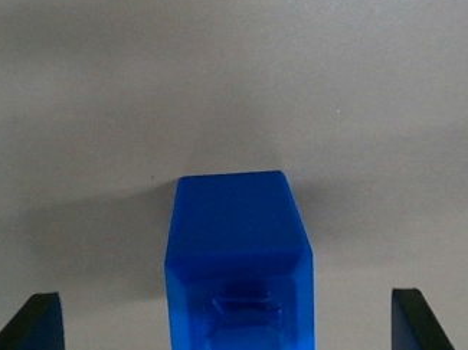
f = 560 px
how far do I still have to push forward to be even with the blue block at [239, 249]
Looks like 1.8 centimeters.

